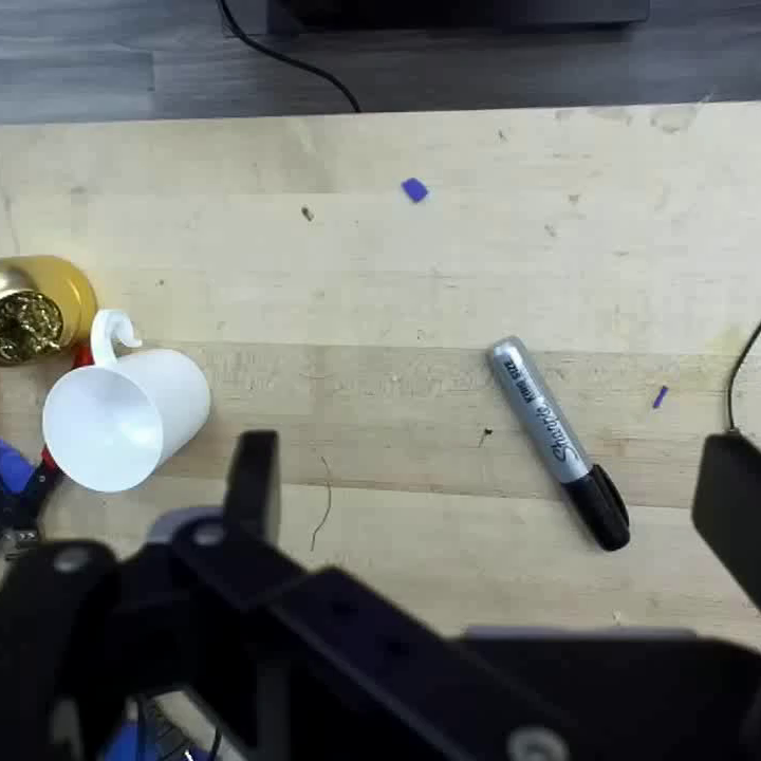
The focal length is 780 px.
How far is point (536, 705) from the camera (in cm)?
7.4
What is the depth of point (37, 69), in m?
1.415
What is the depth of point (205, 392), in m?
0.496
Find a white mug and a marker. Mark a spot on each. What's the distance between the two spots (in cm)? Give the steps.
White mug: pixel (127, 405), depth ≈ 43.8 cm
Marker: pixel (582, 479), depth ≈ 44.4 cm
Gap in the image plane ≈ 26.3 cm
Depth gap = 44.4 - 43.8 = 0.6 cm
Total distance = √(gap in the image plane² + depth gap²) = √(26.3² + 0.6²) = 26.3 cm
